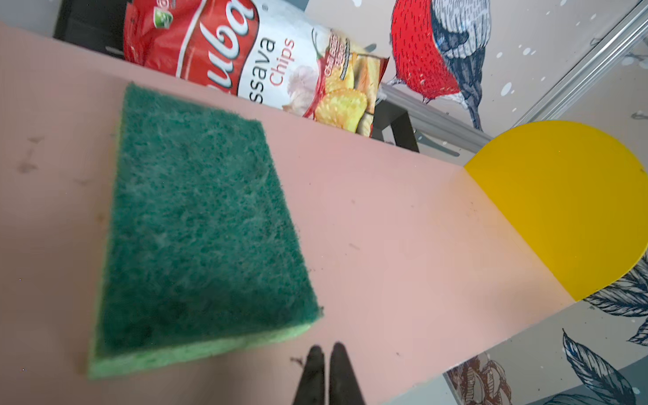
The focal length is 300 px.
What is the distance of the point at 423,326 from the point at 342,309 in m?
0.056

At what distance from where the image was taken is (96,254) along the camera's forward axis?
4.13 inches

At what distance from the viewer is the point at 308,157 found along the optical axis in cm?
22.2

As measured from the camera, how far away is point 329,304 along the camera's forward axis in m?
0.147

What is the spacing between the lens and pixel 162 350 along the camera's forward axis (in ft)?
0.280

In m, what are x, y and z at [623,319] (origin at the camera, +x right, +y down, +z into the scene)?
(0.533, 0.194, 0.537)

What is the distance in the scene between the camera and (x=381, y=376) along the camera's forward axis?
0.138 meters

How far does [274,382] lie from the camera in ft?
0.367

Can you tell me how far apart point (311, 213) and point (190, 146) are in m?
0.078

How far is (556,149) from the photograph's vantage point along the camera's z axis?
0.353 m

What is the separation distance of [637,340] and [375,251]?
2.083ft

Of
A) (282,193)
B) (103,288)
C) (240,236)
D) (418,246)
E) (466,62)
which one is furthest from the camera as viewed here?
(466,62)

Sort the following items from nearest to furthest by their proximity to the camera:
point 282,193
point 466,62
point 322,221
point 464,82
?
point 282,193 < point 322,221 < point 466,62 < point 464,82

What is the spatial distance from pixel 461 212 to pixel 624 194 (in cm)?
16.5

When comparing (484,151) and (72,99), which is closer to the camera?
(72,99)

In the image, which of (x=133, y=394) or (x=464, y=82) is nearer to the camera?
(x=133, y=394)

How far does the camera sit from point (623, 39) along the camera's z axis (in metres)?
0.547

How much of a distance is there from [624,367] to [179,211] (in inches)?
30.23

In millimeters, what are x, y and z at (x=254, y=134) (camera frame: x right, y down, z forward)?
(-39, -36, 166)

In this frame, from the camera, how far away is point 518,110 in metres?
0.645

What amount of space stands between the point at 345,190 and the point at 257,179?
9.0cm

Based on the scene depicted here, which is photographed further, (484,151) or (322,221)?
(484,151)

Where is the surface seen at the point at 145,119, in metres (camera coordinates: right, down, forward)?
(-0.079, -0.034, 0.131)
